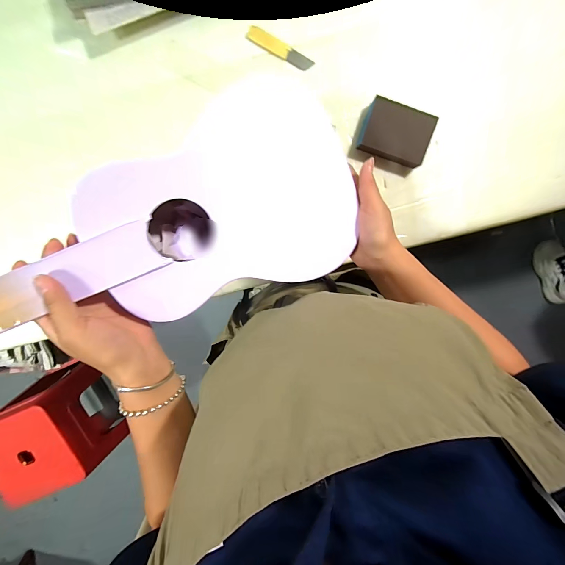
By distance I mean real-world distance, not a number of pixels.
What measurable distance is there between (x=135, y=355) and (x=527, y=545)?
10.79 inches

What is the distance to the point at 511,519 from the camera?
4.67 inches

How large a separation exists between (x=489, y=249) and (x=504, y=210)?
37.87 inches

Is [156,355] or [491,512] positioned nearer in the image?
[491,512]

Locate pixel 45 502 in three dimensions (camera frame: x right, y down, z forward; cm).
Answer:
(-123.1, 114.5, 145.5)

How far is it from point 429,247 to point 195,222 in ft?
4.436

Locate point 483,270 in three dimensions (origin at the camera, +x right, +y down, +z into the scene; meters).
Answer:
(0.926, -0.054, 1.293)

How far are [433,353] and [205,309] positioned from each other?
91.0cm

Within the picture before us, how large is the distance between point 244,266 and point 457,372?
207 millimetres

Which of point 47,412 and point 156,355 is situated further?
point 47,412

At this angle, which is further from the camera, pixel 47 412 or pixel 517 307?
pixel 517 307

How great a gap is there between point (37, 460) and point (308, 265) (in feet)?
3.490

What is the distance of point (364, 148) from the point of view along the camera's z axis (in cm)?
42.8

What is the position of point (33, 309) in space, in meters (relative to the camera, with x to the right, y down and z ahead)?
(-0.208, 0.022, 0.234)

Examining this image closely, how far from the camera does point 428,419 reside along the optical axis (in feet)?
0.465

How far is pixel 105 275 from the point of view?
243 millimetres

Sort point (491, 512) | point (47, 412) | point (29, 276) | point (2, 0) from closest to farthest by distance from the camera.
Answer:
point (491, 512)
point (29, 276)
point (2, 0)
point (47, 412)

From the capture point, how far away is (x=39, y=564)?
1.448m

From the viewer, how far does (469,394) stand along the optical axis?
0.501 ft

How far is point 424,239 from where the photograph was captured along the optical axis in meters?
0.464

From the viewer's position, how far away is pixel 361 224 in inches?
12.23

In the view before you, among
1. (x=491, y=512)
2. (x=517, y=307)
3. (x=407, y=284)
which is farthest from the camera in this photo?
(x=517, y=307)

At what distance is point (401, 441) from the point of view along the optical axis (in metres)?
0.135
